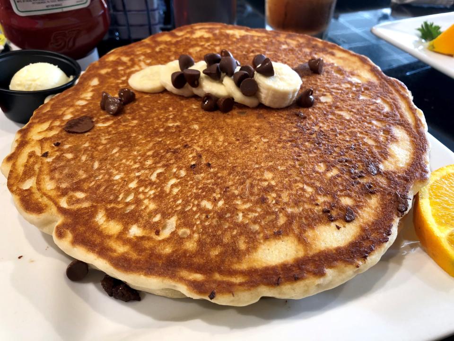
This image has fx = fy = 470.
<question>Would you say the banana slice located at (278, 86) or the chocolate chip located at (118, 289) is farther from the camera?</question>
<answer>The banana slice is more distant.</answer>
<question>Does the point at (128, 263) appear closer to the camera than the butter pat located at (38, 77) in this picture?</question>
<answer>Yes.</answer>
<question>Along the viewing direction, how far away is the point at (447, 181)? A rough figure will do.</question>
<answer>That's 26cm.</answer>
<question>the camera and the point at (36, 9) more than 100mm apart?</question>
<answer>Yes.</answer>
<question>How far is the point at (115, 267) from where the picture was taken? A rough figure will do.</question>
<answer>That's 22cm.</answer>
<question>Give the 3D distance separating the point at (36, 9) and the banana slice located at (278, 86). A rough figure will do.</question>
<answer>I get 19cm.</answer>
